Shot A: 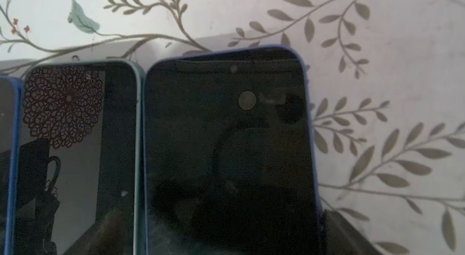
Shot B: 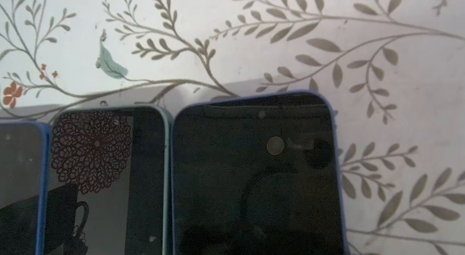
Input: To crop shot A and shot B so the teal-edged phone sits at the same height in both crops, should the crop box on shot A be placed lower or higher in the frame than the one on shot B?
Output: higher
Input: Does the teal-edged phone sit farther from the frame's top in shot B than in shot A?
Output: yes
